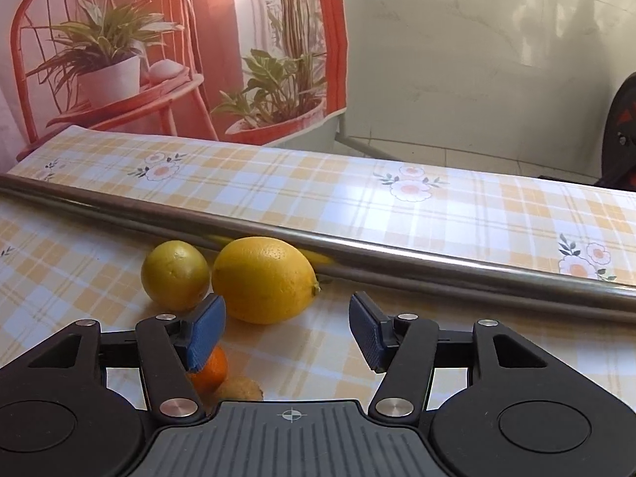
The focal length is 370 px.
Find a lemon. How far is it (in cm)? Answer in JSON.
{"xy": [264, 279], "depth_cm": 20.2}
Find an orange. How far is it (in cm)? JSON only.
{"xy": [212, 374], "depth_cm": 17.9}
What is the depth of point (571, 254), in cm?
23.4
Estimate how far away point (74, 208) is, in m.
0.328
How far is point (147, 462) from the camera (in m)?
0.041
